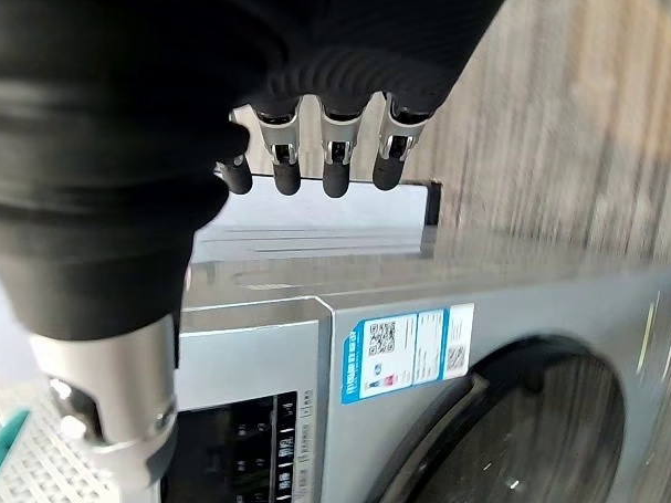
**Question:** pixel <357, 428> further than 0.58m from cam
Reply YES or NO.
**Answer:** NO

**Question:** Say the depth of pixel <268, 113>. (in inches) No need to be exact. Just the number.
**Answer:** 5

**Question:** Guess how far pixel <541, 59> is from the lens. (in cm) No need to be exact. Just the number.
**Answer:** 78

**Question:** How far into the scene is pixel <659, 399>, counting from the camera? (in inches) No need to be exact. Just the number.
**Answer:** 21

